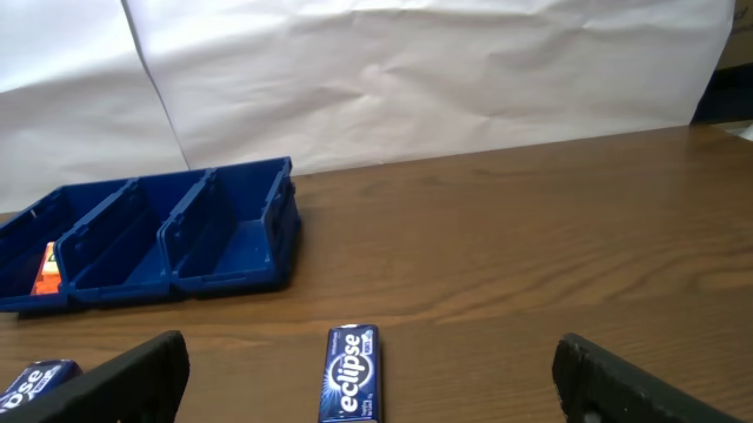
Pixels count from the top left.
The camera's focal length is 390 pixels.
Input: Give the two-axis move, ignoring depth, that centers the gripper on the dark blue mint box at (351, 394).
Options: 2 centimetres to the left; 15 centimetres down | 2 centimetres to the left; 15 centimetres up
Output: 2 centimetres to the left; 15 centimetres down
Input: How far ahead along the tool axis is the dark blue mint box at (351, 394) from the TCP?
Options: 2 centimetres | 9 centimetres | 19 centimetres | 5 centimetres
Output: 9 centimetres
Input: Please say if the blue tray at (158, 235) is on the left or right of the tool.
Options: left | right
Output: left
